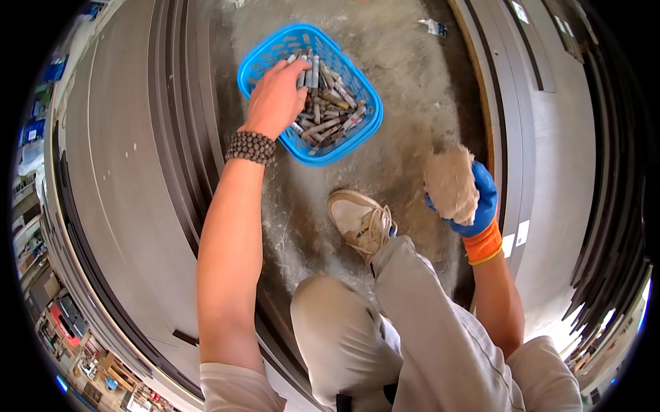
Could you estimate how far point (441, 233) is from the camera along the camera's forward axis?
1.719ft

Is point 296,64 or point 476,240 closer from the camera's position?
point 296,64

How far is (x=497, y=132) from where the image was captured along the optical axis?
29.5 centimetres

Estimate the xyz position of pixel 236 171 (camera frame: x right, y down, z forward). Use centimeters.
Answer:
(-12.3, -4.9, 23.6)

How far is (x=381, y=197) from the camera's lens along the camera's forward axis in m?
0.490

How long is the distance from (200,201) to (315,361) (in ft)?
1.130

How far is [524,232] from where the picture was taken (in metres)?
0.347

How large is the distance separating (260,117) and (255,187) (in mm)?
98

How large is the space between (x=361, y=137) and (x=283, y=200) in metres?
0.257

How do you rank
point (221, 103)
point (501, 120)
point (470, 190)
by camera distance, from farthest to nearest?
point (221, 103)
point (501, 120)
point (470, 190)

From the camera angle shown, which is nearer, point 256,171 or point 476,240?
point 256,171

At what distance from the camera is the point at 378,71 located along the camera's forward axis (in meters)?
0.389

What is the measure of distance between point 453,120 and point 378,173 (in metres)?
0.232

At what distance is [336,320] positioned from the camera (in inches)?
12.55

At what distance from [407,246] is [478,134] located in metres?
0.364

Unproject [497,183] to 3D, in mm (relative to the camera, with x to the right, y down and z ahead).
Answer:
(317, -56, 326)

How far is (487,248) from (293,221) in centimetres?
43.4

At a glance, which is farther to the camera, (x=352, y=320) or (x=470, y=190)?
(x=352, y=320)

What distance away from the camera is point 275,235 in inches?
21.05

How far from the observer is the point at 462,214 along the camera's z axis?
10.60 inches

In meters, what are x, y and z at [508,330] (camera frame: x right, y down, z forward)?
(0.299, 0.208, 0.229)

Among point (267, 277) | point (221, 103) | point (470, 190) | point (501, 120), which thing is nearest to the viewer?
point (470, 190)

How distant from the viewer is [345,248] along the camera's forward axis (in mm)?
541
